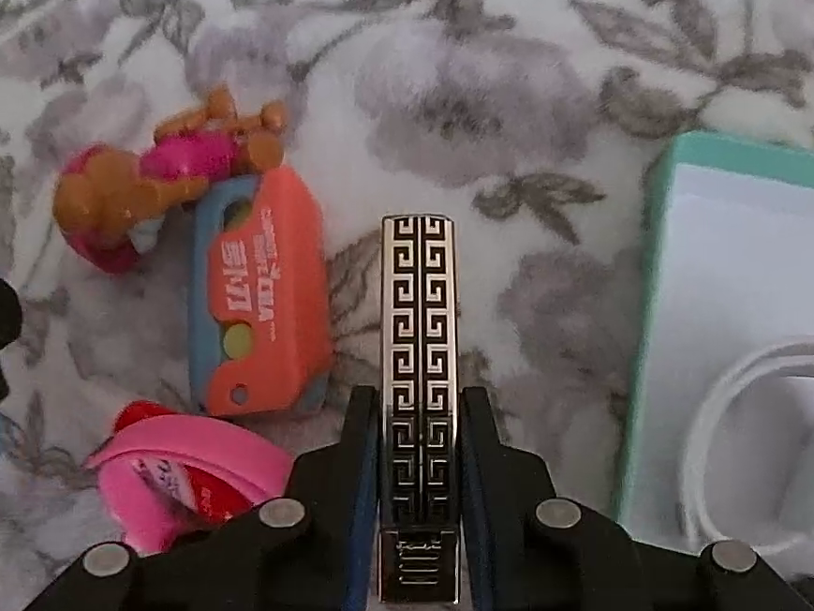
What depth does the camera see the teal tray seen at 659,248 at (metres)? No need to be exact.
Roughly 0.13 metres.

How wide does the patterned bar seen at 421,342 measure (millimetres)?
Roughly 15 millimetres.

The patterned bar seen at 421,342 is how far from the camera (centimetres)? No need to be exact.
Roughly 12 centimetres.

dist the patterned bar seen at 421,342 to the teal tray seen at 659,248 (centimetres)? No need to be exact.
Roughly 6 centimetres.

